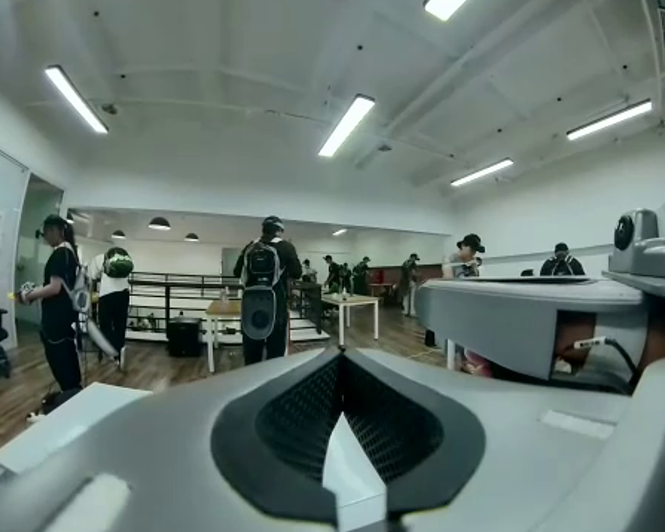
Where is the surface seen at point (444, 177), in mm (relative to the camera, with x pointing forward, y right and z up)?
(4262, 2415, 1875)

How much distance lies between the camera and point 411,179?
4.786 meters

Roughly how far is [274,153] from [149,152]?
2230mm

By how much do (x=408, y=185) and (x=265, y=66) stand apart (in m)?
3.804

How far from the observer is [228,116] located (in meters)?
2.915

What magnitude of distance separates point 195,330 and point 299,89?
356.5cm

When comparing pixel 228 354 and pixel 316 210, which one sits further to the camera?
pixel 316 210

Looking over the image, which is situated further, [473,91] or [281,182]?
[281,182]

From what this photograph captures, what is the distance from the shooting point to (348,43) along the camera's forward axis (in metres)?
1.735

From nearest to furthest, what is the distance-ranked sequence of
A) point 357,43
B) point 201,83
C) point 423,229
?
point 357,43, point 201,83, point 423,229

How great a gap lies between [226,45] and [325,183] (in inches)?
109.18

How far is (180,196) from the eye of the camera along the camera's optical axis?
3178 millimetres

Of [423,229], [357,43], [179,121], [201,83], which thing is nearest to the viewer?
[357,43]

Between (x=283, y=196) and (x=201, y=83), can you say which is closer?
(x=201, y=83)

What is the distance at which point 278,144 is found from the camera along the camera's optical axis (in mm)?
3732

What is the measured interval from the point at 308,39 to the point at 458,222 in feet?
16.304

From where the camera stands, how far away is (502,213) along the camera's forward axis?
13.176 feet

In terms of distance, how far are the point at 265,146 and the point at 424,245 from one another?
15.144 ft

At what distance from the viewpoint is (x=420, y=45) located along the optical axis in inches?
63.80

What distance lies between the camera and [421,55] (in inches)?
68.94

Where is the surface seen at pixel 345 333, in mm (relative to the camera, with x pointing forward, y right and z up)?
(4358, 256, -1335)

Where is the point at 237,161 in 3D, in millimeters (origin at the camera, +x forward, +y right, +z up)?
(3492, -1686, 1798)

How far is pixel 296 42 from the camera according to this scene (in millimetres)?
1734
